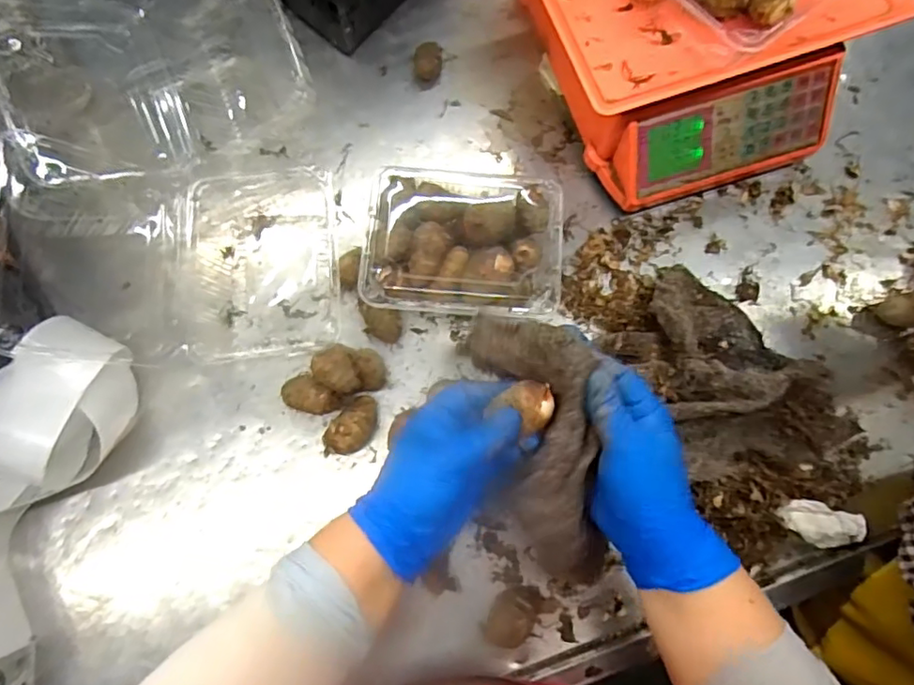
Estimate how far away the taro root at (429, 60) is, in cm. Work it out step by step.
Endpoints: (427, 41), (427, 84)
True span ≈ 4.5 cm
Span in pixels = 84 - 41 = 43 px
Focal length ≈ 580 px
Depth = focal length × true span / span in pixels = 580 × 4.5 / 43 = 60.7 cm
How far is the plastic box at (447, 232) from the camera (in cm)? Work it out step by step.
Endpoints: (364, 242), (563, 242)
True span ≈ 18.2 cm
Span in pixels = 563 - 364 = 199 px
Depth = focal length × true span / span in pixels = 580 × 18.2 / 199 = 53.0 cm
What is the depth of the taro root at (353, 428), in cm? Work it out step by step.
Endpoints: (376, 400), (326, 452)
True span ≈ 6.4 cm
Span in pixels = √((376 - 326)² + (452 - 400)²) = 72 px
Depth = focal length × true span / span in pixels = 580 × 6.4 / 72 = 51.6 cm
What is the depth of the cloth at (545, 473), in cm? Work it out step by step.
Endpoints: (534, 319), (545, 571)
True span ≈ 17.1 cm
Span in pixels = √((545 - 534)² + (571 - 319)²) = 252 px
Depth = focal length × true span / span in pixels = 580 × 17.1 / 252 = 39.4 cm
